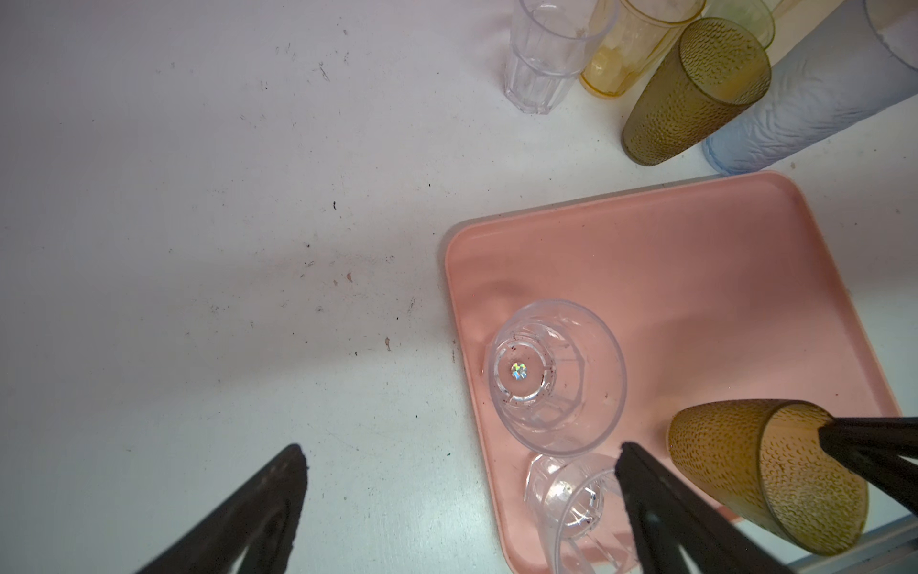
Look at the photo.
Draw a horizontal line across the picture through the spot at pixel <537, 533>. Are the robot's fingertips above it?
yes
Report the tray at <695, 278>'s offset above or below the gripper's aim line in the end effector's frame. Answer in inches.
down by 1.9
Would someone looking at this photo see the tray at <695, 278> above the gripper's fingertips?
yes
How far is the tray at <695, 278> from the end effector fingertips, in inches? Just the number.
12.3
